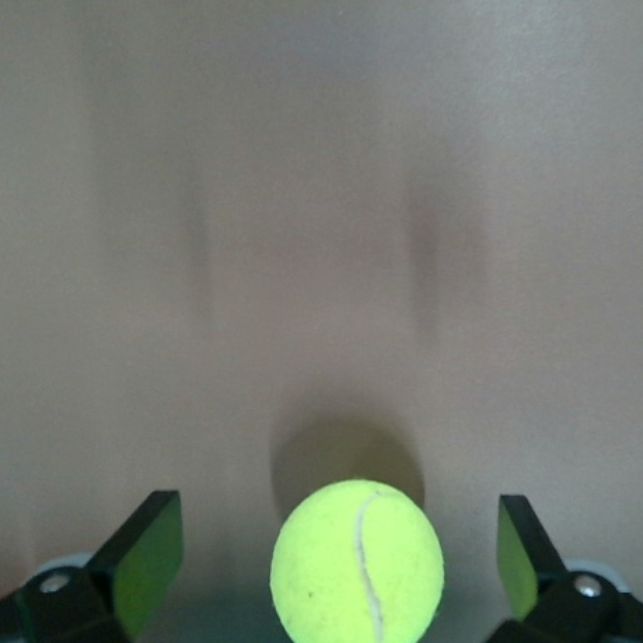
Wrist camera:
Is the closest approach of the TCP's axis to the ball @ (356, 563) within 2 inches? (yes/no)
Yes

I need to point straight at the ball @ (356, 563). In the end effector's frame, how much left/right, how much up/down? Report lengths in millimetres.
Right by 3 millimetres; down by 26 millimetres

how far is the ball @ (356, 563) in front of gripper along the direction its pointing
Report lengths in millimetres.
12 millimetres

